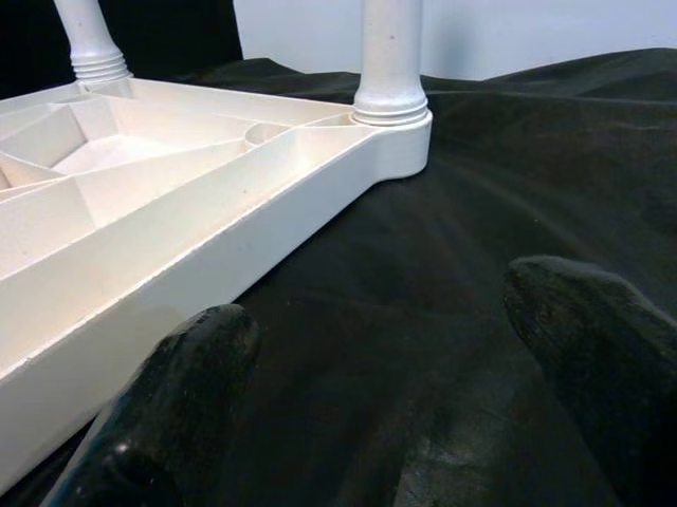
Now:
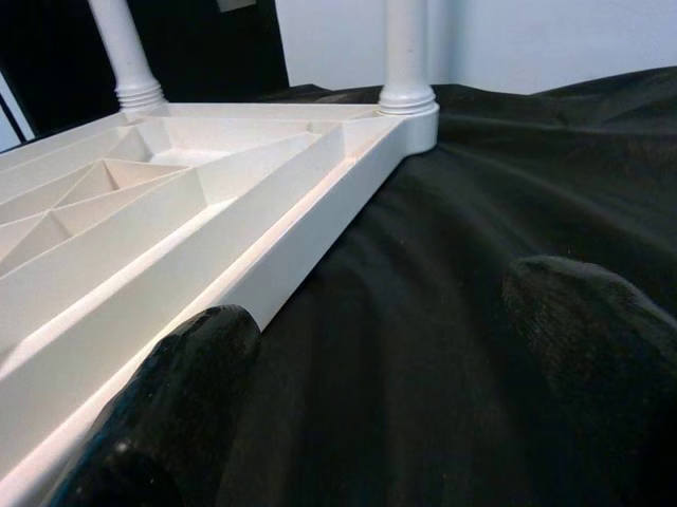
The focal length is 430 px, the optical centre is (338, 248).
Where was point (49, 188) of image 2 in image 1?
out of view
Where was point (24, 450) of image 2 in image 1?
out of view
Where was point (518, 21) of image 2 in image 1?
out of view
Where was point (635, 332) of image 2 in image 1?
on the gripper
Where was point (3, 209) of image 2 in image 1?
out of view
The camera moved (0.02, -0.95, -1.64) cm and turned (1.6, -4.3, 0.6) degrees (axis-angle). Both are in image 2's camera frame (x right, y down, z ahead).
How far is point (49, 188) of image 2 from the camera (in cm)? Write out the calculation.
In image 1: out of view, so can't triangulate
Depth by eye ≈ 30.7 cm
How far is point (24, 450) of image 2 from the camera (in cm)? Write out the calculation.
In image 1: out of view, so can't triangulate
Depth by eye ≈ 12.2 cm
